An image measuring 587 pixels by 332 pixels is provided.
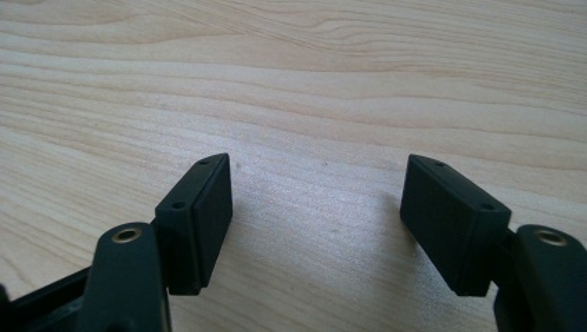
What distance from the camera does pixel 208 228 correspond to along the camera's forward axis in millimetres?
71

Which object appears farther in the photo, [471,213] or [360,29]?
[360,29]

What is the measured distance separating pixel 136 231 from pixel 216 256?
22 mm

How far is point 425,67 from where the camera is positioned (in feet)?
0.46

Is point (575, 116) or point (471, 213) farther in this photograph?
point (575, 116)

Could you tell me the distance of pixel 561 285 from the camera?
48 mm

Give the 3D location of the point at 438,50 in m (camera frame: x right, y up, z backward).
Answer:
(0.070, 0.056, -0.144)

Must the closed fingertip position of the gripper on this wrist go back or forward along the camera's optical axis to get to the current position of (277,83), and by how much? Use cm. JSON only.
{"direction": "forward", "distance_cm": 2.1}

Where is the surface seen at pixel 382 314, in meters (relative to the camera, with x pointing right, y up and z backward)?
(0.027, -0.044, -0.089)

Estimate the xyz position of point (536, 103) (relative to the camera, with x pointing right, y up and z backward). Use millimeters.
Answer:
(105, 27, -128)

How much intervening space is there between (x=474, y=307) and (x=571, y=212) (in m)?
0.05

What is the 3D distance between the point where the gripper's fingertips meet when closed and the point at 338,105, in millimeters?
37

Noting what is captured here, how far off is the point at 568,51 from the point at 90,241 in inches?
8.61

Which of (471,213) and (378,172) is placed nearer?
(471,213)

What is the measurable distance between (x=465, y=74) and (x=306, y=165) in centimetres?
8.8

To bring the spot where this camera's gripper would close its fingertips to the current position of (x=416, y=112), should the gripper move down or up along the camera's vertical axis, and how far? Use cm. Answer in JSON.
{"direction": "up", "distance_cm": 2.9}

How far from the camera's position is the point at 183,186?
0.238 feet

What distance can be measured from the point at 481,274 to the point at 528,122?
90 millimetres

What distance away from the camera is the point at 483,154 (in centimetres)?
11.5

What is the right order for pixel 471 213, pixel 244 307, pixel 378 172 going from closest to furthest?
1. pixel 471 213
2. pixel 244 307
3. pixel 378 172

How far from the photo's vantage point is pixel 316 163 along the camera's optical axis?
0.372ft

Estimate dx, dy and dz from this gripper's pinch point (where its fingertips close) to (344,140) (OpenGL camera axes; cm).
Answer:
(1.1, 1.6, -0.6)

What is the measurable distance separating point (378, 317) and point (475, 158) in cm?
7.0

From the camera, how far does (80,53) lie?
14.3 centimetres

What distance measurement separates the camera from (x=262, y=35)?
149 mm

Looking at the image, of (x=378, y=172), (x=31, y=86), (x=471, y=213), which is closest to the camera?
(x=471, y=213)

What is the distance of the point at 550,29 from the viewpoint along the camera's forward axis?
0.15 metres
